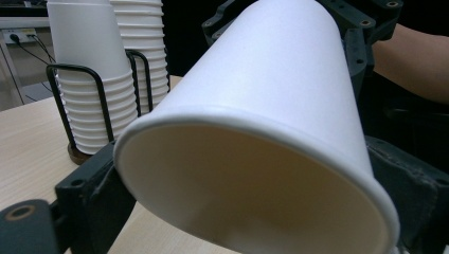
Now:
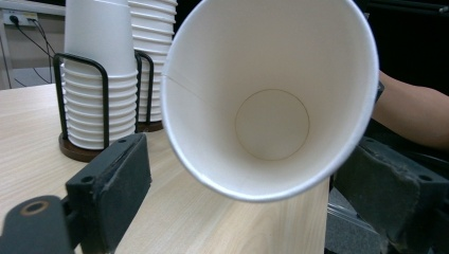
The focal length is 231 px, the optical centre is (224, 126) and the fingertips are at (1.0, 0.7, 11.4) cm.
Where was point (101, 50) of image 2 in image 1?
[91, 55]
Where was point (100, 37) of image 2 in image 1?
[87, 42]
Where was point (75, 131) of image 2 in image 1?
[81, 139]
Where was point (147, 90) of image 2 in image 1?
[146, 88]
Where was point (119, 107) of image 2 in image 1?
[119, 109]
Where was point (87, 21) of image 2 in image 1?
[71, 28]
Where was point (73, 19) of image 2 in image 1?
[57, 28]
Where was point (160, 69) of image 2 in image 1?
[156, 65]
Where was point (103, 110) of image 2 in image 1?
[103, 115]
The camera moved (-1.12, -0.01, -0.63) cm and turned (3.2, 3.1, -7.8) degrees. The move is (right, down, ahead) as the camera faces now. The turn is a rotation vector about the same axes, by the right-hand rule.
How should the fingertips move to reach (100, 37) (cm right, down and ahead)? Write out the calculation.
In image 1: (87, 42)
Lens distortion: small
With the camera's turn undone = (87, 42) rotated by (-3.2, -3.1, 7.8) degrees = (85, 35)
Parallax in x = 85 - 100 = -15 px
Pixels from centre = 85 - 224 = -139 px
Depth = (focal length × move right - pixels from centre × move ahead) / parallax = (231 × (-1.12) - (-139) × (-0.63)) / (-15) = (-258.72 - 87.57) / (-15) = -346.29 / (-15) = 23.1 cm
Right of the camera ≈ -12.6 cm
Down from the camera ≈ -9.0 cm
From the fingertips = (right, down, depth) - fingertips = (-12.6, -9.0, 23.1) - (1.0, 0.7, 11.4) = (-13.6, -9.7, 11.7) cm
Between the fingers? no
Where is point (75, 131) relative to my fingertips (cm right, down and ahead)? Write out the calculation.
In image 1: (81, 139)
Lens distortion: small
With the camera's turn undone = (81, 139) rotated by (-3.2, -3.1, 7.8) degrees = (61, 131)
Parallax in x = 61 - 75 = -14 px
Pixels from centre = 61 - 224 = -163 px
Depth = (focal length × move right - pixels from centre × move ahead) / parallax = (231 × (-1.12) - (-163) × (-0.63)) / (-14) = (-258.72 - 102.69) / (-14) = -361.41 / (-14) = 25.8 cm
Right of the camera ≈ -16.8 cm
Down from the camera ≈ 0.6 cm
From the fingertips = (right, down, depth) - fingertips = (-16.8, 0.6, 25.8) - (1.0, 0.7, 11.4) = (-17.8, -0.1, 14.4) cm
Between the fingers? no
